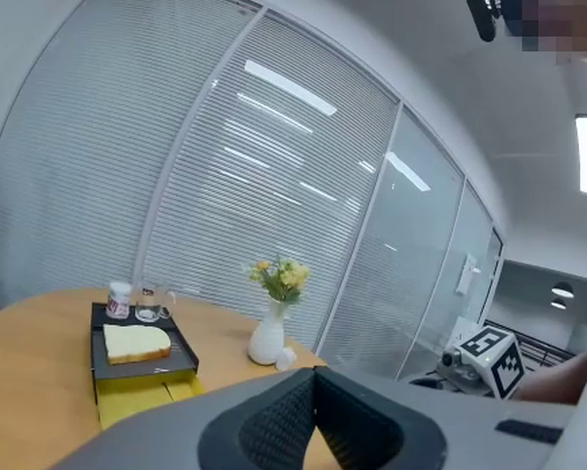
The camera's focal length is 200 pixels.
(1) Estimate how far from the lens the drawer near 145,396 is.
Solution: Approximately 0.27 meters
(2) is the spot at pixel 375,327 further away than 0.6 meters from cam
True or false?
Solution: True
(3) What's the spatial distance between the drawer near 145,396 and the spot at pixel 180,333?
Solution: Approximately 0.17 meters
